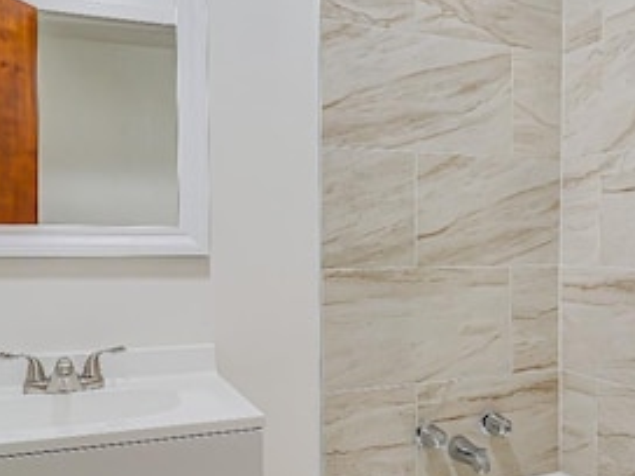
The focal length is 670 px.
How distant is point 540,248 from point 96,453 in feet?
4.32

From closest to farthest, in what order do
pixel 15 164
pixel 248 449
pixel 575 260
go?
pixel 248 449 < pixel 15 164 < pixel 575 260

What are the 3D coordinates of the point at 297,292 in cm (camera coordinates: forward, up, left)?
(179, -15, 4)

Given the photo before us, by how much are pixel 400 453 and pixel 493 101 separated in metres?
1.03

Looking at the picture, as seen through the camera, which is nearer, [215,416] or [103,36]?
[215,416]

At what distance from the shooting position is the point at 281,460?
178 centimetres

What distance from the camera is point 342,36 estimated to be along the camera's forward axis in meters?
1.79

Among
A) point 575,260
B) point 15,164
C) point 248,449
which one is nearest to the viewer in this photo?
point 248,449

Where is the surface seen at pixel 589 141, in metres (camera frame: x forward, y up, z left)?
(1.86, 0.28, -0.79)

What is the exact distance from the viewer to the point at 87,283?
1663 mm

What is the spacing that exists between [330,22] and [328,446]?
1113 millimetres

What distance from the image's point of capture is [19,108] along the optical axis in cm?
163

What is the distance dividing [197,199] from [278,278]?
0.93 ft

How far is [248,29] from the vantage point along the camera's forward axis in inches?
68.9

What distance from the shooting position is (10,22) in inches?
63.8

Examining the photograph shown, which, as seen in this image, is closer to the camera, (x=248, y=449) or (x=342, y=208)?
(x=248, y=449)

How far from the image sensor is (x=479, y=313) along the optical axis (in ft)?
6.23

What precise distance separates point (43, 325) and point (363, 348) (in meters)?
0.76

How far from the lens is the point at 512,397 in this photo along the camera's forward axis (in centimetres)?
193

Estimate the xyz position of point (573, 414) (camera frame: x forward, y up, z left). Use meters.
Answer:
(1.93, -0.53, -0.78)

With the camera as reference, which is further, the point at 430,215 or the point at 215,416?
the point at 430,215

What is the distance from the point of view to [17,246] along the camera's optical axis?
1.61 meters

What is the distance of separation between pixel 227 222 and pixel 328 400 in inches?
20.9
